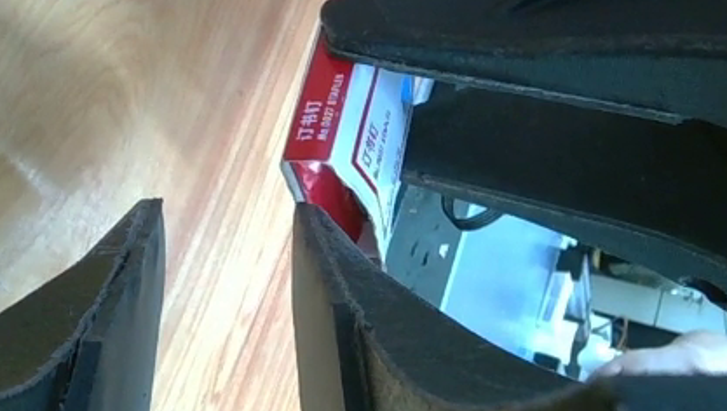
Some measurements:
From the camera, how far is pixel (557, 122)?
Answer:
0.189 meters
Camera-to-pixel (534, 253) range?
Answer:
0.689 meters
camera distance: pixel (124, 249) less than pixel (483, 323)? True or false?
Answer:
true
